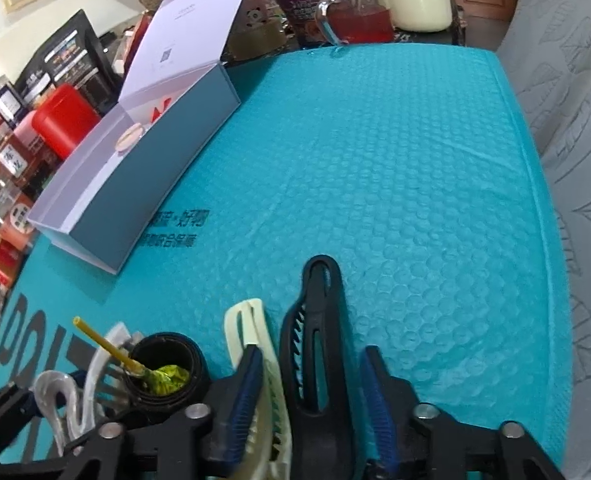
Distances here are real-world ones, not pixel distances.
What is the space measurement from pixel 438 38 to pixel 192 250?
0.414 meters

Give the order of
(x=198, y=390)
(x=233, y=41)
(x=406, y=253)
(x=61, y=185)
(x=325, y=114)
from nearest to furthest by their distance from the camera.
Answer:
(x=198, y=390), (x=406, y=253), (x=325, y=114), (x=61, y=185), (x=233, y=41)

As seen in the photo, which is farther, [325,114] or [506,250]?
[325,114]

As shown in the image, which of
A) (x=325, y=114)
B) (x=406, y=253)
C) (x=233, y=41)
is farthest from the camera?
(x=233, y=41)

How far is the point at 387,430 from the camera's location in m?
0.067

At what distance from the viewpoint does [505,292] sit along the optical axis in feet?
0.361

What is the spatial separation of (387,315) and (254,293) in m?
0.071

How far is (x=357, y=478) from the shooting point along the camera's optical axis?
3.55 inches

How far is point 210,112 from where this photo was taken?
0.903ft

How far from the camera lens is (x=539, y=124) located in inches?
13.49

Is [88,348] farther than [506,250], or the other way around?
[88,348]

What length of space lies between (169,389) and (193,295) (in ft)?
0.221

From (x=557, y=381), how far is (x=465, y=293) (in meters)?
0.060

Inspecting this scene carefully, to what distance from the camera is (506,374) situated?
91 mm

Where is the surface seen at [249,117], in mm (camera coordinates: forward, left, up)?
(277, 45, 121)

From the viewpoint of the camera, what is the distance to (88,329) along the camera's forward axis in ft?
0.290

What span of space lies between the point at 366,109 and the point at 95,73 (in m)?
0.511

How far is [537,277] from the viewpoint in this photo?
10.6 cm

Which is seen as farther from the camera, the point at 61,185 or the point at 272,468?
the point at 61,185

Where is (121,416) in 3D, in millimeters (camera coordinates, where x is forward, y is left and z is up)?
(102, 81, -77)

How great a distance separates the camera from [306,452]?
78mm

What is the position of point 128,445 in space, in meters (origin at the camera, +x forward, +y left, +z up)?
(0.059, 0.048, -0.054)
